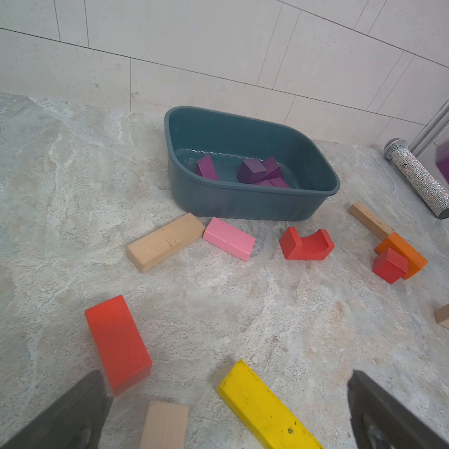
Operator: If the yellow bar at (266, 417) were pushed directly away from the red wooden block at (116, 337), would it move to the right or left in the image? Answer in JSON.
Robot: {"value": "right"}
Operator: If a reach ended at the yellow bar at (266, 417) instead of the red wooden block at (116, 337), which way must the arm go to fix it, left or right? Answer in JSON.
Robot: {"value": "left"}
